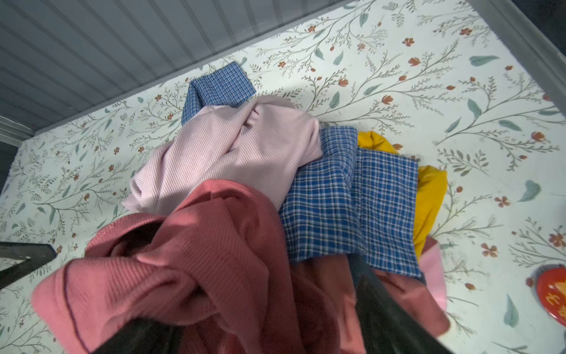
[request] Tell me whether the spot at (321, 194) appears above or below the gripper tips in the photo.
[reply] above
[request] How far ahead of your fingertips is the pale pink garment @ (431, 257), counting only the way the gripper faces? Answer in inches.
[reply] 3.2 inches
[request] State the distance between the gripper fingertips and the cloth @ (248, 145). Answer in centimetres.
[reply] 10.3 centimetres
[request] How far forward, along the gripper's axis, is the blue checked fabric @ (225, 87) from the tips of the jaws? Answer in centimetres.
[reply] 36.6 centimetres
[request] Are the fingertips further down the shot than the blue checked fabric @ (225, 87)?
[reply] yes
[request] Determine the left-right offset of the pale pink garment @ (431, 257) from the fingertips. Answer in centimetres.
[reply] 16.6 centimetres to the right
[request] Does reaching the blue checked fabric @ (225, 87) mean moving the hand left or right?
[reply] left
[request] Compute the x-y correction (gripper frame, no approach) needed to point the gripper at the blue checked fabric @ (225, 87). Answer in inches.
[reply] 3.6 inches to the left, then 2.0 inches up
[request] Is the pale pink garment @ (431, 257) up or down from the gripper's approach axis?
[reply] down
